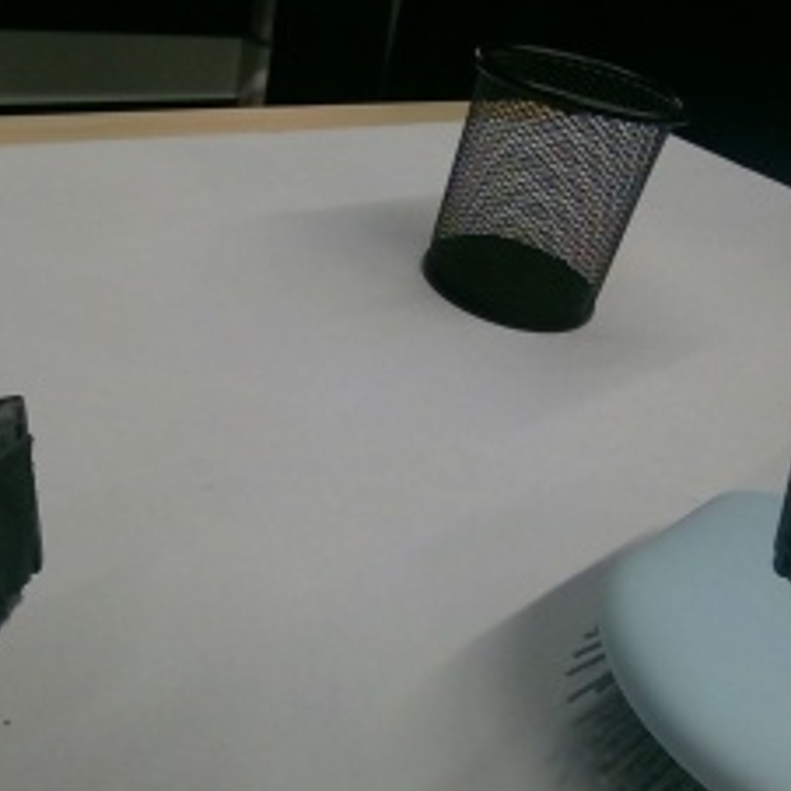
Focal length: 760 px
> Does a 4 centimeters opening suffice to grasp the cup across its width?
No.
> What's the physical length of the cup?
12.4 centimeters.
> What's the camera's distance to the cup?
29.7 centimeters.
